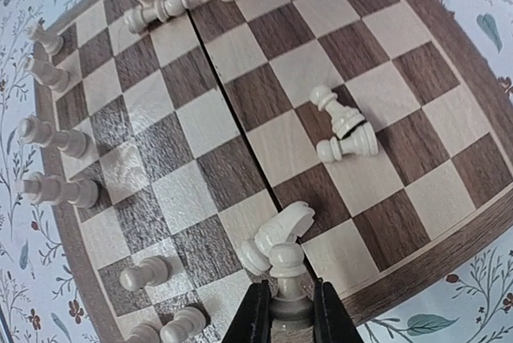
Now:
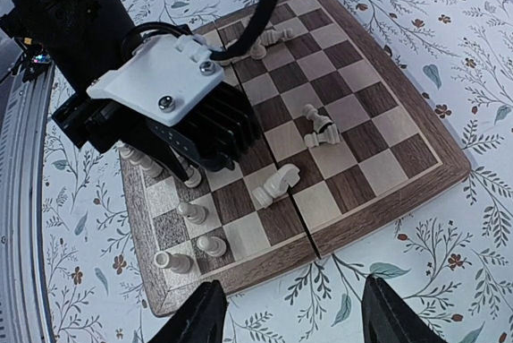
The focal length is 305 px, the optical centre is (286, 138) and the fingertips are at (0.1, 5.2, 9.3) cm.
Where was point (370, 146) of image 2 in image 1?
[422, 156]
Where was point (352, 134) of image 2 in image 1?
[394, 136]
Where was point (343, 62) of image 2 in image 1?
[370, 5]
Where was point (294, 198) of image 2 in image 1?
[303, 250]
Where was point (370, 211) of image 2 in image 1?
[421, 265]
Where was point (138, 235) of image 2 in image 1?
[84, 290]
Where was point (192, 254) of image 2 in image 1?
[160, 327]
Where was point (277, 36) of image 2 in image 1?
out of view
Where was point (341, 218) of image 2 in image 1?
[379, 277]
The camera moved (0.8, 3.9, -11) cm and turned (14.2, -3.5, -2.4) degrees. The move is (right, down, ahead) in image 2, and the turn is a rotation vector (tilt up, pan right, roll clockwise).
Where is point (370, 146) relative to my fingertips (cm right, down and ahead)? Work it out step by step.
In image 1: (422, 156)
Lens distortion: small
Without the rotation = (422, 156) rotated by (-14.2, 3.5, 2.4) degrees = (450, 243)
Parallax in y = 243 − 146 = 97 px
Pixels from centre = 243 − 138 = 105 px
Depth = (focal length × move down − pixels from centre × move ahead) ÷ parallax = (305 × 3.9 − 105 × (-11)) ÷ 97 = (1189.5 − (-1155)) ÷ 97 = 2344.5 ÷ 97 = 24.2 cm
Right of the camera = (x − centre x) × depth ÷ focal length = (370 − 286) × 24.2 ÷ 305 = 6.7 cm
Down from the camera = (y − centre y) × depth ÷ focal length = (146 − 138) × 24.2 ÷ 305 = 0.6 cm
From the fingertips = (right, down, depth) − fingertips = (6.7, 0.6, 24.2) − (0.1, 5.2, 9.3) = (6.6, -4.6, 14.9) cm
Would closing now pinch that exact spot? no
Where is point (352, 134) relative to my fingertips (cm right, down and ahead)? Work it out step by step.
In image 1: (394, 136)
Lens distortion: small
Without the rotation = (394, 136) rotated by (-14.2, 3.5, 2.4) degrees = (418, 219)
Parallax in y = 219 − 134 = 85 px
Pixels from centre = 219 − 138 = 81 px
Depth = (focal length × move down − pixels from centre × move ahead) ÷ parallax = (305 × 3.9 − 81 × (-11)) ÷ 85 = (1189.5 − (-891)) ÷ 85 = 2080.5 ÷ 85 = 24.5 cm
Right of the camera = (x − centre x) × depth ÷ focal length = (352 − 286) × 24.5 ÷ 305 = 5.3 cm
Down from the camera = (y − centre y) × depth ÷ focal length = (134 − 138) × 24.5 ÷ 305 = -0.3 cm
From the fingertips = (right, down, depth) − fingertips = (5.3, -0.3, 24.5) − (0.1, 5.2, 9.3) = (5.2, -5.5, 15.2) cm
Would closing now pinch that exact spot? no
